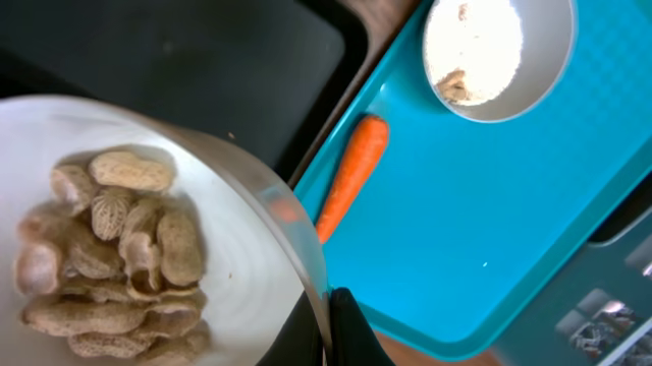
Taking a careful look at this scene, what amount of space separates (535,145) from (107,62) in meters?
0.392

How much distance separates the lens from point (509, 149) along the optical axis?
32.8cm

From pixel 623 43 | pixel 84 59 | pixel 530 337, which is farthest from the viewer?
pixel 530 337

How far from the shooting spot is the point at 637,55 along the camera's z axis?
12.35 inches

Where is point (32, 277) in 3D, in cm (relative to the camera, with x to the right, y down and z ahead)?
(-10.7, 3.4, 11.9)

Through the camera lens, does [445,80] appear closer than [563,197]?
Yes

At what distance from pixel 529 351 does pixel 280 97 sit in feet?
1.208

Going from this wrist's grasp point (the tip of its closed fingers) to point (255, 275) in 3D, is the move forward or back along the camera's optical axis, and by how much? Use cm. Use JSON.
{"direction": "forward", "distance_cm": 2.6}

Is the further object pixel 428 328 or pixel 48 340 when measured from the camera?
pixel 428 328

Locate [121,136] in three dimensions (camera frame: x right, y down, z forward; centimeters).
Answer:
(-7.5, -1.7, 11.9)

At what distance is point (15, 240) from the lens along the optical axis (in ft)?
0.386

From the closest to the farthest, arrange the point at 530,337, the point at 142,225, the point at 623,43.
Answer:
the point at 142,225 → the point at 623,43 → the point at 530,337

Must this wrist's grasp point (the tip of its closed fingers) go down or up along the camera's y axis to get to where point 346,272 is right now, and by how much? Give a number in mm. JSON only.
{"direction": "down", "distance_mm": 60}

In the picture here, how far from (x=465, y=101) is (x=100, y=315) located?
282 millimetres

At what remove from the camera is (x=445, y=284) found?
1.211ft

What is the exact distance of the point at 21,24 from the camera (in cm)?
24.2

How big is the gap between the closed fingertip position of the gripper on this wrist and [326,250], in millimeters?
242

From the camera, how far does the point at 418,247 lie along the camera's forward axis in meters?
0.349

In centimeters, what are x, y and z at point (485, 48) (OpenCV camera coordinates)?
(13.5, -11.6, 27.9)

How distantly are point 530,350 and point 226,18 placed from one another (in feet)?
1.439

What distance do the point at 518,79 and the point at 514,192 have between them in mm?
120

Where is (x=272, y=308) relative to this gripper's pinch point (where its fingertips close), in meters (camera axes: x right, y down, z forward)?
(-0.019, 0.012, 0.026)

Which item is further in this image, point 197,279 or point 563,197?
point 563,197

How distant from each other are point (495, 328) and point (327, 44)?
366 millimetres

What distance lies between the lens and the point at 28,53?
0.248m

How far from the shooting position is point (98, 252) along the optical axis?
12.1 centimetres

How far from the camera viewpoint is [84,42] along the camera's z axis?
25.0cm
